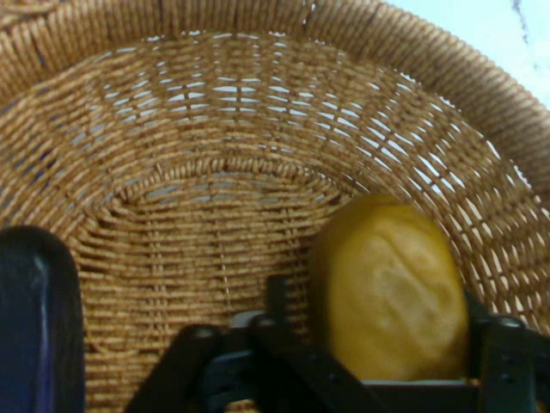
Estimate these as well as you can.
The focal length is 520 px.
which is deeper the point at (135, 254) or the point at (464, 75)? point at (135, 254)
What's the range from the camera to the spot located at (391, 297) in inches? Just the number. 6.6
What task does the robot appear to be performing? Grasping a rounded yellowish-brown object
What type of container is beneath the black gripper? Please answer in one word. Basket
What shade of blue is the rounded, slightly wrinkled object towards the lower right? It is yellowish-brown, not blue.
